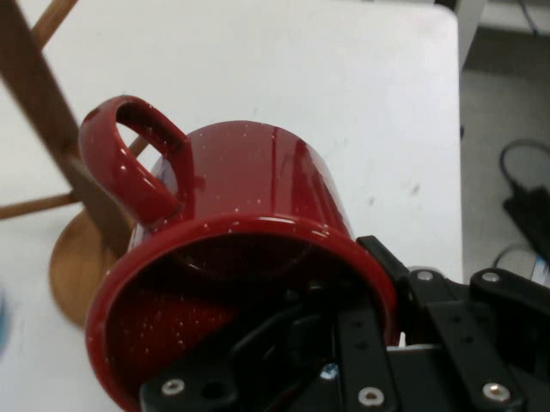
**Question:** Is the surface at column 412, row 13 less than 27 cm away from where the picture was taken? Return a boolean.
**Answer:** False

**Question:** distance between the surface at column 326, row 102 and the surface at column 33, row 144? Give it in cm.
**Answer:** I'd say 32.1 cm.

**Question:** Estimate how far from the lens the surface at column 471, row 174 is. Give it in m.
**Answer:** The depth is 1.231 m.

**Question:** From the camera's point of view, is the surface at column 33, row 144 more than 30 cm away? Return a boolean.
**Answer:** True

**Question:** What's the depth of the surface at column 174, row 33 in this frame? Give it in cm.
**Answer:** Somewhere near 64.8 cm.

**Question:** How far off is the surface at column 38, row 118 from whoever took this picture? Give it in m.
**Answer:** About 0.277 m.

